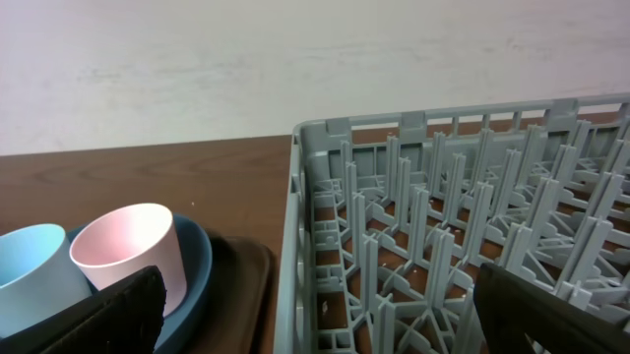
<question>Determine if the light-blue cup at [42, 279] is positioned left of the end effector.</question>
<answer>Yes.</answer>
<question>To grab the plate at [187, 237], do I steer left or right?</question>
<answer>Left.</answer>
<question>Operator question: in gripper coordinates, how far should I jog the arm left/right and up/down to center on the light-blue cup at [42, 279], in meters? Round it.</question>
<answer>Left 0.20 m, down 0.09 m.</answer>
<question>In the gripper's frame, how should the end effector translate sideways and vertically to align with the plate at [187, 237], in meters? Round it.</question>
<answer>Left 0.13 m, down 0.12 m.</answer>
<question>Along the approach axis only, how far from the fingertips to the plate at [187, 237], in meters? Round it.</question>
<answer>Around 0.19 m.</answer>
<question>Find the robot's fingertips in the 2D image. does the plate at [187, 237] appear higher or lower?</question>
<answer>Higher.</answer>
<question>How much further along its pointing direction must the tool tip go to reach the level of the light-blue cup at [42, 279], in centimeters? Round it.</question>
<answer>Around 10 cm.</answer>
